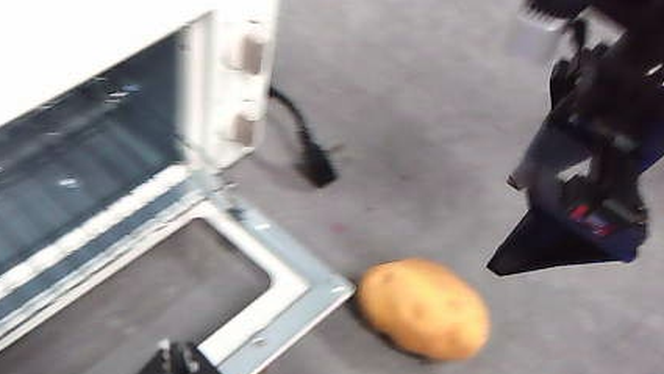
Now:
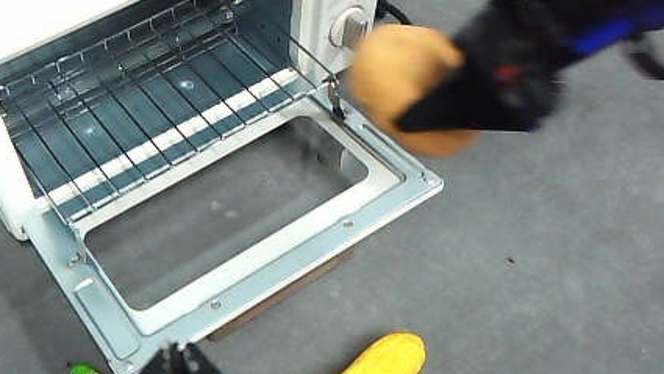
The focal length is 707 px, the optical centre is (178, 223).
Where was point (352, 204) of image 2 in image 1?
[262, 316]
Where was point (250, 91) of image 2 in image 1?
[139, 193]
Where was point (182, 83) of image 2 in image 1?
[61, 183]
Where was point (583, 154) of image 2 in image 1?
[479, 239]
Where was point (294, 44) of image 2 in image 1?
[182, 141]
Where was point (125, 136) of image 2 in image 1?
[3, 252]
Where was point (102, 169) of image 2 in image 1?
out of view
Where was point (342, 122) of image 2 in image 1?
[241, 223]
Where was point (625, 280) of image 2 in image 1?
out of view
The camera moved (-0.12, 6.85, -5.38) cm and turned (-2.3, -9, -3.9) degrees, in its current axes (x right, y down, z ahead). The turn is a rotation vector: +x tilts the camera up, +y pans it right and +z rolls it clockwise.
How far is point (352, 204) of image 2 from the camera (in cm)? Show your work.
Match in image 1: (262, 316)
Lens distortion: small
Corrected for the turn = (262, 316) rotated by (2.3, 9, 3.9) degrees = (371, 299)
Shift in y = 299 − 204 = 95 px
Pixels from centre = 299 − 223 = 76 px
Depth = (focal length × move down − pixels from centre × move ahead) / shift = (707 × 6.85 − 76 × (-5.38)) / 95 = (4842.95 − (-408.88)) / 95 = 5251.83 / 95 = 55.3 cm
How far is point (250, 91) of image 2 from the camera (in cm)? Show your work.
Match in image 1: (139, 193)
Lens distortion: small
Corrected for the turn = (139, 193) rotated by (2.3, 9, 3.9) degrees = (253, 165)
Shift in y = 165 − 91 = 74 px
Pixels from centre = 165 − 223 = -58 px
Depth = (focal length × move down − pixels from centre × move ahead) / shift = (707 × 6.85 − (-58) × (-5.38)) / 74 = (4842.95 − 312.04) / 74 = 4530.91 / 74 = 61.2 cm
